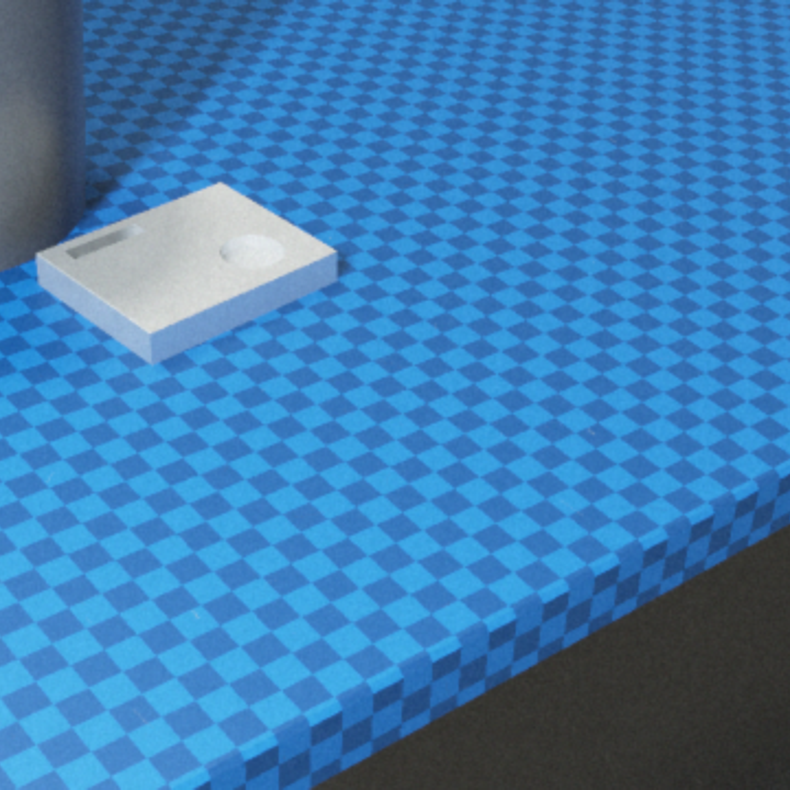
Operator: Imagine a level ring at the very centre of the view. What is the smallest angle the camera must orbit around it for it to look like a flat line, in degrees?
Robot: 36 degrees
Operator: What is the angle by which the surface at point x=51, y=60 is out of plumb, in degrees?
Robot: 3 degrees
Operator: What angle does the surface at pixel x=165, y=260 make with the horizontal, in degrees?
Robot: 0 degrees
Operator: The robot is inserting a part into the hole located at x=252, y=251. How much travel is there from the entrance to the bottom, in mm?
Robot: 5 mm
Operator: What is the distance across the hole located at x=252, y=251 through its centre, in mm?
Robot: 25 mm
